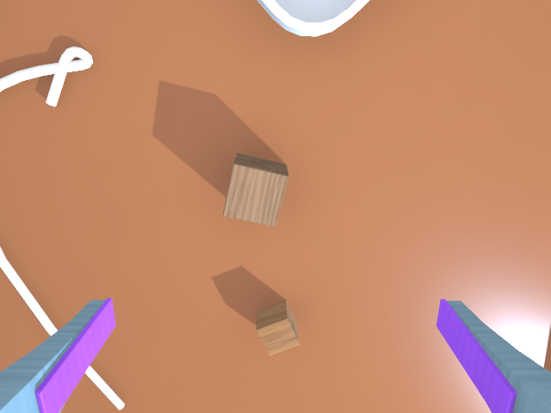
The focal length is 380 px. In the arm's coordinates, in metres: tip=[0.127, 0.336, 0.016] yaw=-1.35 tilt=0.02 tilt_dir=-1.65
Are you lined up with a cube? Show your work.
Cube: at (256, 189)
Where the gripper would land: (271, 190)
Error right in the picture ≈ -0.008 m
Error up in the picture ≈ 0.001 m
Picture right, in the arm's axes = (cos(yaw), sin(yaw)) = (cos(-1.35), sin(-1.35)) = (0.219, -0.976)
Picture up, in the arm's axes = (-sin(yaw), cos(yaw)) = (0.976, 0.219)
Move = error right × picture right + error up × picture up = -0.008 × (0.219, -0.976) + 0.001 × (0.976, 0.219) = (-0.001, 0.008) m
Goal = tip + move = (0.127, 0.336) + (-0.001, 0.008) = (0.126, 0.344) m
Length of the move = √((-0.001)² + 0.008²) = 0.008 m
Lined up (within 0.02 m)? 0.008 < 0.02, so yes
